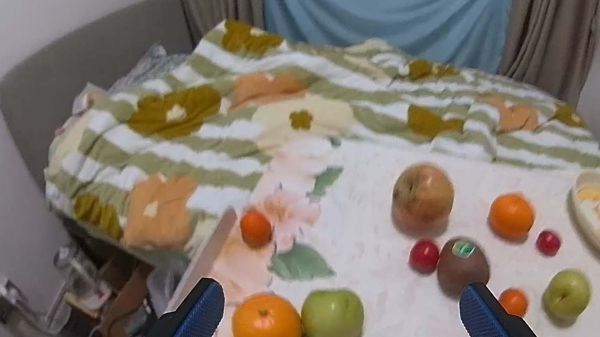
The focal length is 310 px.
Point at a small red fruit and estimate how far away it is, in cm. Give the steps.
Pixel: (423, 257)
Opposite edges: (419, 272), (429, 240)
Size in pixels = sqrt((429 - 419)**2 + (272 - 240)**2) = 34 px
True size ~ 3.4 cm
Depth = focal length * true size / size in pixels = 310 * 3.4 / 34 = 31.0 cm
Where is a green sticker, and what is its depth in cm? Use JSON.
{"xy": [462, 249], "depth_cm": 27.6}
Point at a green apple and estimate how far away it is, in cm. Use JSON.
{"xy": [333, 315], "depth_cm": 22.4}
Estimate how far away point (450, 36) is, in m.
1.374
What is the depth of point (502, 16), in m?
1.211
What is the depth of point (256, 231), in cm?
31.2
